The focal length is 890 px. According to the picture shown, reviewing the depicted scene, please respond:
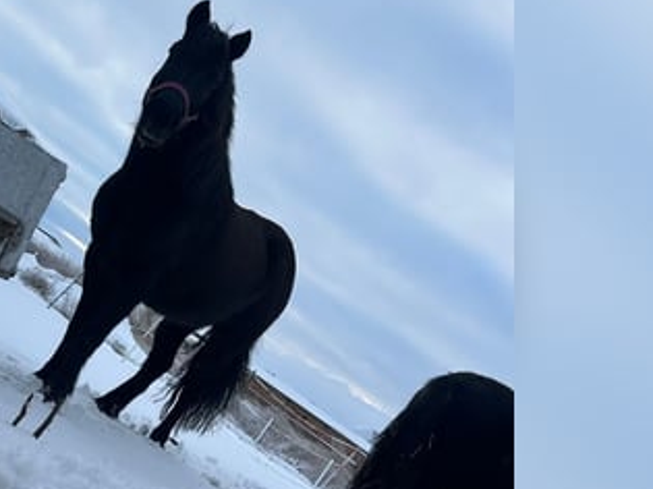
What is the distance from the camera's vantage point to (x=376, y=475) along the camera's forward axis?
5.86m

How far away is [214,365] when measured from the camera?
651cm

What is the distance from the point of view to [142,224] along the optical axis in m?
4.78

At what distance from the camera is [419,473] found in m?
5.78

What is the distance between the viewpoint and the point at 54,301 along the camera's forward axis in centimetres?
1040

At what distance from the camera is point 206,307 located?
586cm

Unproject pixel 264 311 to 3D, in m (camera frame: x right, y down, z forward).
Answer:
(-0.49, 0.52, 6.75)

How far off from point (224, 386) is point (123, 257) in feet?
6.67

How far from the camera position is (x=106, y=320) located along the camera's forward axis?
15.3 feet

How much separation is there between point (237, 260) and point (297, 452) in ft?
23.1

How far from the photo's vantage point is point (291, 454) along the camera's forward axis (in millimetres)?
12349

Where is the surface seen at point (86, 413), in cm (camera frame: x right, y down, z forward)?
(-137, 97, 491)

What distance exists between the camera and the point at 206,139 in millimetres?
4741

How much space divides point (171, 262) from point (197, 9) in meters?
1.41

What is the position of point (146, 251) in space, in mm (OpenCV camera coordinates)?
(-995, 42, 4801)

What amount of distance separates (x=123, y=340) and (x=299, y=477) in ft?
16.4

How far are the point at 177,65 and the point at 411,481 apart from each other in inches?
119
